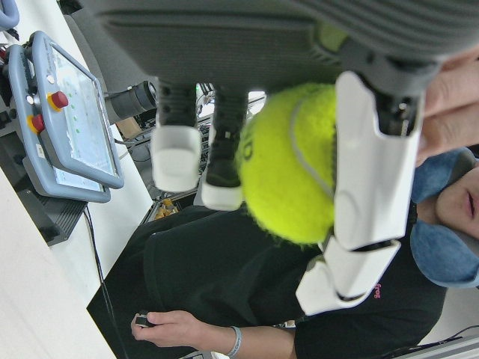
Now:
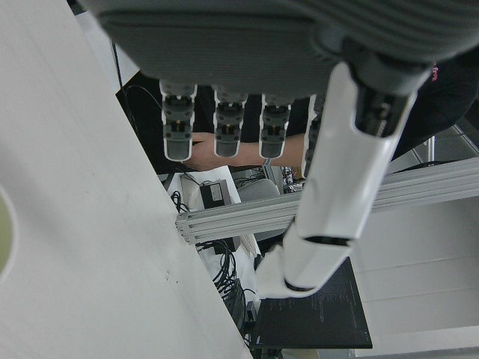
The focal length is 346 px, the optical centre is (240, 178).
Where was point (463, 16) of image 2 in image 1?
on the gripper
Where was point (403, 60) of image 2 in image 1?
on the gripper
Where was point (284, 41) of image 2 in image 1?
on the gripper
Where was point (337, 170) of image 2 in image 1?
moved
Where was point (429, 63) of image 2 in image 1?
on the gripper
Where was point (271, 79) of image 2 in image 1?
on the gripper
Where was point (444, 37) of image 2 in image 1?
on the gripper
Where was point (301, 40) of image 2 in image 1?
on the gripper
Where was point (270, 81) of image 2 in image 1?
on the gripper
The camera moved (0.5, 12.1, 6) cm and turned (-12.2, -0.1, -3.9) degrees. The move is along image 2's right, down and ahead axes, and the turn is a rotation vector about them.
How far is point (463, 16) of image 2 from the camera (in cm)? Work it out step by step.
Match in image 1: it moves with the camera, so can't triangulate
Estimated depth ≈ 5.6 cm
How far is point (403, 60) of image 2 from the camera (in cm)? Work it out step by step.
Match in image 1: it moves with the camera, so can't triangulate
Estimated depth ≈ 6.7 cm
